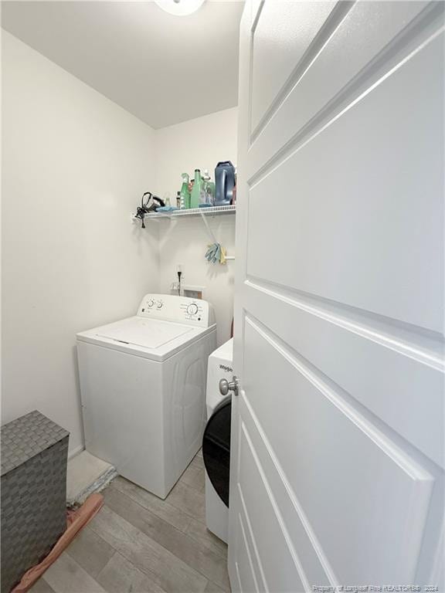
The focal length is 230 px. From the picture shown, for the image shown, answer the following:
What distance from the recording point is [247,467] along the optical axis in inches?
33.4

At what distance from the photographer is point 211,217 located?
206 centimetres

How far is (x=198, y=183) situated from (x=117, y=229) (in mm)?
805

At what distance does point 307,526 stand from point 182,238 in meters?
2.15

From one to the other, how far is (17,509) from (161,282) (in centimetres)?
182

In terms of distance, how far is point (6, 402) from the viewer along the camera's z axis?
1.38 metres

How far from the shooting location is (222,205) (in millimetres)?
1735

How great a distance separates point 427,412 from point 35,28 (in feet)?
7.41

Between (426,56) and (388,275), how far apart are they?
0.24m

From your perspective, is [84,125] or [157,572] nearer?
[157,572]

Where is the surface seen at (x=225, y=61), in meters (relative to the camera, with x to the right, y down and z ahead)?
(0.02, -1.51, 1.46)

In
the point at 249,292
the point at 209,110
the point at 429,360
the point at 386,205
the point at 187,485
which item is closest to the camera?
the point at 429,360

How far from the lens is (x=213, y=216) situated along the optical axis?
6.72 ft

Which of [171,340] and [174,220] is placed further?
[174,220]

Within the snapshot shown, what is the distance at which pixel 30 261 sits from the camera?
4.77 feet

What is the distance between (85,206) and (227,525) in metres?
2.28

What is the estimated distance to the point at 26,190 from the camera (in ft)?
4.60

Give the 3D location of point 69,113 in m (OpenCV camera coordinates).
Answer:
(-1.07, -1.27, 1.58)

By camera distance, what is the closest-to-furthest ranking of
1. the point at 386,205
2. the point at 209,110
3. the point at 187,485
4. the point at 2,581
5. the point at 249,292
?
1. the point at 386,205
2. the point at 249,292
3. the point at 2,581
4. the point at 187,485
5. the point at 209,110

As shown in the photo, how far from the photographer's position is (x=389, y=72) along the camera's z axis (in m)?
0.29

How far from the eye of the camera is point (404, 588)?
0.92ft

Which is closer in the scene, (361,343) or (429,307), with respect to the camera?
(429,307)

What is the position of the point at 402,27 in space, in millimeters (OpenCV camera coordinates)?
(210, -314, 264)
